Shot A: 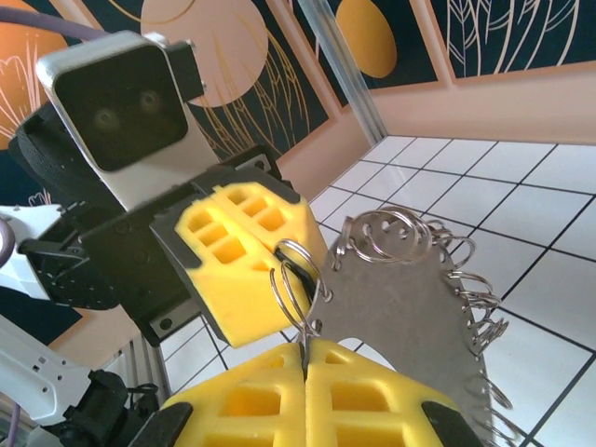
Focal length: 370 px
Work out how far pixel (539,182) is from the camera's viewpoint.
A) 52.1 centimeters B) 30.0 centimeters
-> A
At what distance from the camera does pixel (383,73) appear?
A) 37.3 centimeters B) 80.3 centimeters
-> B
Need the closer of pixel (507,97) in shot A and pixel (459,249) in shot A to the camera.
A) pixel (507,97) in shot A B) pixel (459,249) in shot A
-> B
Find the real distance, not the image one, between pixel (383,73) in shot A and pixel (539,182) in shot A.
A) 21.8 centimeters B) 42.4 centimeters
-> B
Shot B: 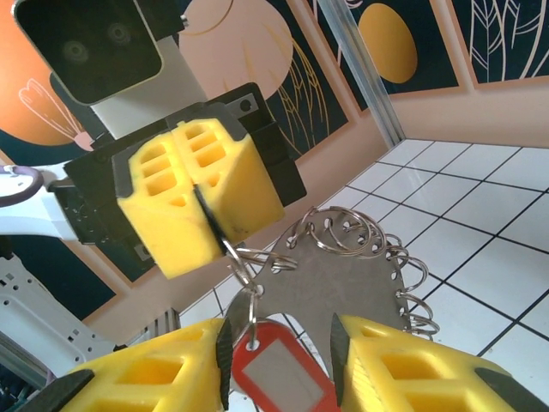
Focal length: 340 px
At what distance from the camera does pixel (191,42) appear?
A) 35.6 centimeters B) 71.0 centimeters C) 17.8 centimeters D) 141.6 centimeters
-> B
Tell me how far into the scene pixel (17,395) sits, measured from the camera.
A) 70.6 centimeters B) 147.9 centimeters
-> A
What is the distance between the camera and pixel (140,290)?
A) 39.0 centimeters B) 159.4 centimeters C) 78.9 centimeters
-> C
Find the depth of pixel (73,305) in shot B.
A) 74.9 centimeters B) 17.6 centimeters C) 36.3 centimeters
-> A
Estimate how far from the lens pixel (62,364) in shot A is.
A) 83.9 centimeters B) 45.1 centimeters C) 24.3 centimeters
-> B
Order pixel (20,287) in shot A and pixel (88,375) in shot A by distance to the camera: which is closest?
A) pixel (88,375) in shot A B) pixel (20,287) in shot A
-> B
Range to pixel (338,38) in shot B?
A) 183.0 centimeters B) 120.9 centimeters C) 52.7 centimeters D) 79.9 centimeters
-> D
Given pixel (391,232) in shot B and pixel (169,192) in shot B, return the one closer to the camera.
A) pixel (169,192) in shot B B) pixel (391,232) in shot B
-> A
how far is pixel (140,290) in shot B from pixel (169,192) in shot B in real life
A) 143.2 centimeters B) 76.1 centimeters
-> B
